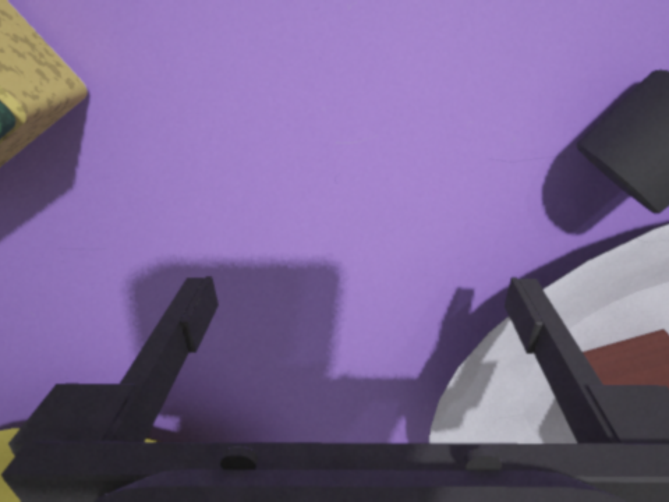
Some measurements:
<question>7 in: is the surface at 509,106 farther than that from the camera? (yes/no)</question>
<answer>No.</answer>
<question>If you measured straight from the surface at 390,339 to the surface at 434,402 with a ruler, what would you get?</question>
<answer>1.7 in.</answer>
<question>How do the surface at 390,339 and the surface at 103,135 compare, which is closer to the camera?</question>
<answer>The surface at 103,135.</answer>
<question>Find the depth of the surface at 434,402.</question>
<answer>7.0 in.</answer>
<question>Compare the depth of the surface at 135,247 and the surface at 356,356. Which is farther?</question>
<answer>The surface at 356,356.</answer>
